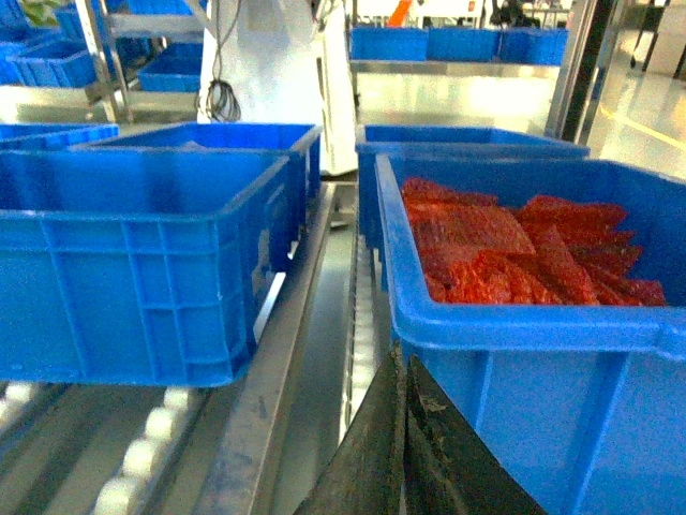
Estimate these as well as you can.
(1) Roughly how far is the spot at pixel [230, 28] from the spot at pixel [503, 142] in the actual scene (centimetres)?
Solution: ~83.8 centimeters
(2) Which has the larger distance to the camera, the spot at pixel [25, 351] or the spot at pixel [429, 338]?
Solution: the spot at pixel [25, 351]
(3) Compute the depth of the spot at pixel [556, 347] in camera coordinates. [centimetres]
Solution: ~19.1 centimeters
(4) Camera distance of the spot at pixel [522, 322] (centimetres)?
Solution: ~19.0 centimeters
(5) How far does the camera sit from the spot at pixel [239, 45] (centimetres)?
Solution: ~126.6 centimeters
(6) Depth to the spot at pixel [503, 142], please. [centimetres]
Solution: ~101.7 centimeters
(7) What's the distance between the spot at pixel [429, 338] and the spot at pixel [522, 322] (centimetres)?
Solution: ~4.2 centimeters
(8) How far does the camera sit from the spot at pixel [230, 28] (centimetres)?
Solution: ~123.4 centimeters
